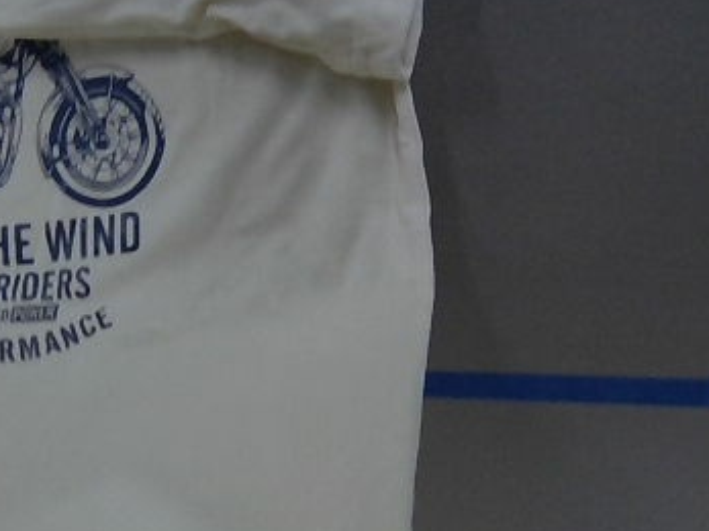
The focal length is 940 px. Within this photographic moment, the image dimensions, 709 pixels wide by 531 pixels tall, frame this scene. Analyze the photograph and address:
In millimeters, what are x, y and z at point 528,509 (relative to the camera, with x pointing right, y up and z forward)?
(64, -89, 342)

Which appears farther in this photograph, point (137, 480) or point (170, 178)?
point (170, 178)

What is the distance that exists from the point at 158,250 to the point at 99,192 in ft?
0.105

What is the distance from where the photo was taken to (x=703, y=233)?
34.1cm

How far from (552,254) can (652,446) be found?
0.255 feet

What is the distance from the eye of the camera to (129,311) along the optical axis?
0.333 m

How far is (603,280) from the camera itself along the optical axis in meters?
0.345

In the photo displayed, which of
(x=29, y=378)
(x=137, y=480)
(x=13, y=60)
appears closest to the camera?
(x=137, y=480)

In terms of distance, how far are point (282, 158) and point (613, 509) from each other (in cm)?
17.3

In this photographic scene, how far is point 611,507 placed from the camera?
1.107ft

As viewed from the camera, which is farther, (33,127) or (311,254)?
(33,127)

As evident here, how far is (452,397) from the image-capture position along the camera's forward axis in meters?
0.349

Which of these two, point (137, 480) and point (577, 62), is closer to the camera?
point (137, 480)

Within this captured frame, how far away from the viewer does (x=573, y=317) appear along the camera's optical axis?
1.133 feet

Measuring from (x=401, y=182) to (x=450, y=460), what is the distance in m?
0.105

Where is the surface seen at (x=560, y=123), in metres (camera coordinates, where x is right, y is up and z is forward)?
(0.075, 0.052, 0.351)

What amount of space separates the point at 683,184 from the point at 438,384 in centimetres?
11.3

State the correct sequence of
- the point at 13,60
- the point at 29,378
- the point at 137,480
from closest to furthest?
1. the point at 137,480
2. the point at 29,378
3. the point at 13,60

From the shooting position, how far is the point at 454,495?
1.135 feet

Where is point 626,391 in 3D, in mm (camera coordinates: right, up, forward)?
(98, -45, 340)

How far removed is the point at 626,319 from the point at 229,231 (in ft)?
0.478

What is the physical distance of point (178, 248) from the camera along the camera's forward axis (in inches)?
13.16

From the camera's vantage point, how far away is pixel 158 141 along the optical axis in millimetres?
342
